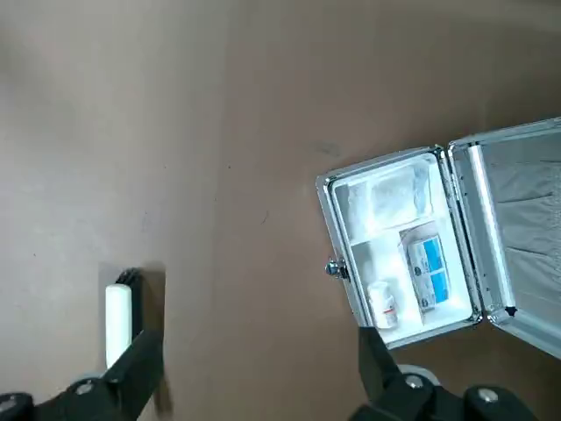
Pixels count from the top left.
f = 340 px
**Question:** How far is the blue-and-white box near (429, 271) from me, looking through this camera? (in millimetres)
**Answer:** ~477 millimetres.

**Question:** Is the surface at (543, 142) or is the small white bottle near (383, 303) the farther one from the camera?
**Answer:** The small white bottle near (383, 303).

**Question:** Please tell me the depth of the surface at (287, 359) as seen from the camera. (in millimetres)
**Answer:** ~584 millimetres.

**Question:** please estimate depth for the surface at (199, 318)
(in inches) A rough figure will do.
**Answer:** ~23 inches.

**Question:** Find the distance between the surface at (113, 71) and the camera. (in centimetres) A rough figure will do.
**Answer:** ~52 centimetres.

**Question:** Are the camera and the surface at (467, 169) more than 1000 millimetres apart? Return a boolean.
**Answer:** False

